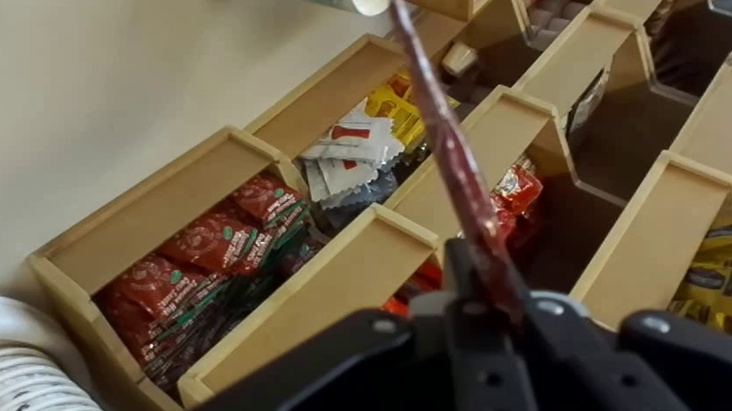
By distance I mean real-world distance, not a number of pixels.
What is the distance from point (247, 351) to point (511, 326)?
23.3cm

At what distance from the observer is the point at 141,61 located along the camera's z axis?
37.4 cm

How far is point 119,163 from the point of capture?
394mm

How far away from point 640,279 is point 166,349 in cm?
28.9

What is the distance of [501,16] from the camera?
25.67 inches

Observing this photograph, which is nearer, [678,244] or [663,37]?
[678,244]

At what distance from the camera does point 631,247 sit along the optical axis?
1.299ft

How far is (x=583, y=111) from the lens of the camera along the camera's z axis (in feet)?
1.943

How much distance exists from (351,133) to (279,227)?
0.095 metres

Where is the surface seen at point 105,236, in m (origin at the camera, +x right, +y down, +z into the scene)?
(-0.158, 0.019, 0.385)

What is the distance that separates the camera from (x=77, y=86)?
1.134 feet

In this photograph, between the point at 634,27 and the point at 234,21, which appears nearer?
the point at 234,21

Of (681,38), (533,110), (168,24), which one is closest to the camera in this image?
(168,24)

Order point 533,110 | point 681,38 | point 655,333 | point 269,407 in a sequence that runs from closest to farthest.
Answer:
point 269,407, point 655,333, point 533,110, point 681,38

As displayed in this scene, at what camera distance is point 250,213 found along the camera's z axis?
42.1 centimetres

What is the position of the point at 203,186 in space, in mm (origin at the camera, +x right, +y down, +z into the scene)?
(-107, -12, 420)

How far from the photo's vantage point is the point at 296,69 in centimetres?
49.8

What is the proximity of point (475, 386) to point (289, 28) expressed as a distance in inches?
16.24

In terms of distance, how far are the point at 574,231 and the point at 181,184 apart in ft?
1.029

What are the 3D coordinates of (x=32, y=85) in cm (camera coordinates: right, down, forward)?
(-17.0, -6.1, 32.4)

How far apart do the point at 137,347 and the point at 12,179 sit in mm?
118

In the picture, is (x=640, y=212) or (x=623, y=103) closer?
(x=640, y=212)

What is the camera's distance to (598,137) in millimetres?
652
